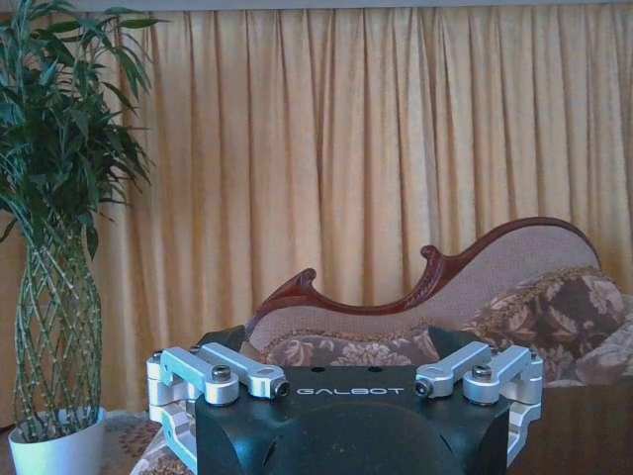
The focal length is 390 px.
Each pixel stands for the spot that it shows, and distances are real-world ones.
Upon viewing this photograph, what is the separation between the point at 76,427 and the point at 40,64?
5.050 ft

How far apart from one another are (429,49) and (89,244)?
2.13m

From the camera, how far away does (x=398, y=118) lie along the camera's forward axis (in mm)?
2288

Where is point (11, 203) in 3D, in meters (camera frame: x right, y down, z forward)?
(-1.182, -0.150, 1.484)

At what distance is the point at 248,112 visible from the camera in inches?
88.63

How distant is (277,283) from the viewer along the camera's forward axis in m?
2.27

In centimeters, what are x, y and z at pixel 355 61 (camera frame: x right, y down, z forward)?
(21.6, -106.0, 228.2)

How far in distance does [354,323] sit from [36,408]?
4.372 ft

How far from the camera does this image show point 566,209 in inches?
92.75

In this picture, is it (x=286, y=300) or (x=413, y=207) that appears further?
(x=413, y=207)

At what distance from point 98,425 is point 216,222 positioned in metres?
1.13

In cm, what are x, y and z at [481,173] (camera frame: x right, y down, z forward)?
(98.6, -41.7, 236.0)

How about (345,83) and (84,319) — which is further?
(345,83)

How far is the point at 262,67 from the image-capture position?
225.1 centimetres

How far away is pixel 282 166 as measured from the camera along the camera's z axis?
2.27m

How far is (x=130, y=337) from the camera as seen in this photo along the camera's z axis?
2.20 metres

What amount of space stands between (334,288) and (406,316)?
66.2 cm

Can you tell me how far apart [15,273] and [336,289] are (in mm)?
1817

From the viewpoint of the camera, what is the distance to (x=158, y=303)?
86.51 inches

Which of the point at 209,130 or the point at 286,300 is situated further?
the point at 209,130

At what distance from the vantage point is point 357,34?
227.8 centimetres
